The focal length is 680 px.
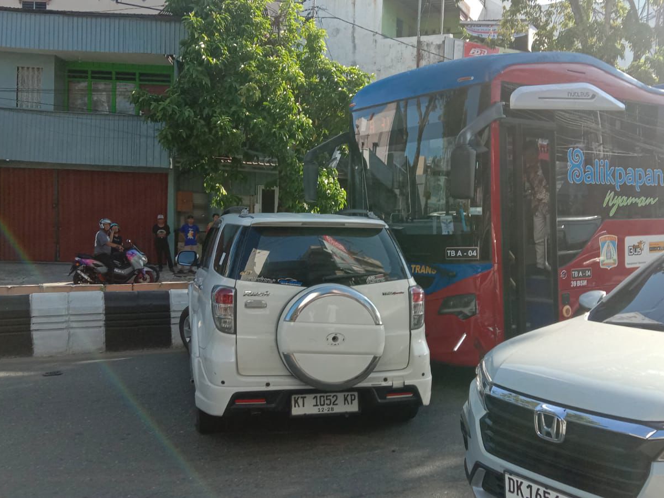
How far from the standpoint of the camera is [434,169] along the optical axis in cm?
684

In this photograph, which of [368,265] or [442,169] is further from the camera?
[442,169]

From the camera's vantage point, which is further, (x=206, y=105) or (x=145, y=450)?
(x=206, y=105)

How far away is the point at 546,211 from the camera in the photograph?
686 centimetres

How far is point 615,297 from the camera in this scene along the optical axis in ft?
14.0

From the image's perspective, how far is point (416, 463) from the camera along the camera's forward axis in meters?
4.77

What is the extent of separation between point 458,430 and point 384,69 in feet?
69.2

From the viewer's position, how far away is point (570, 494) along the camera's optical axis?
9.38ft

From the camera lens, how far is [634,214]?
7633 millimetres

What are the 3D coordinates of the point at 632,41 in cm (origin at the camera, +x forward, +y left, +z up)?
(1487, -668, 461)

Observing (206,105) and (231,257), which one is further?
(206,105)

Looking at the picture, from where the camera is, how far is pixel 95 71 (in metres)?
20.2

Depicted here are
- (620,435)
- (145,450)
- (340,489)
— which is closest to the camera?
(620,435)

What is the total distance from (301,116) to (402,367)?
953 centimetres

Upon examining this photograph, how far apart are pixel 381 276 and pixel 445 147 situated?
7.35 feet

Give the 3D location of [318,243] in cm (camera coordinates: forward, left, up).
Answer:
(505, 10, 4)

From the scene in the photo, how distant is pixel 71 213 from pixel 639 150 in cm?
1661

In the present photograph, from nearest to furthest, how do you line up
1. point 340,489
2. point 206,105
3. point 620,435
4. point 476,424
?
point 620,435
point 476,424
point 340,489
point 206,105

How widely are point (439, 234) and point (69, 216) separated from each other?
15.9 m

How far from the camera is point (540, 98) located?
21.4ft

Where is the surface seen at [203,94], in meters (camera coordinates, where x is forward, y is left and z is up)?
(14.36, 2.72, 3.26)

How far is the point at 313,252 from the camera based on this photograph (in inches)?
197

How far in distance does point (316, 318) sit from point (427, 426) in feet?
5.36
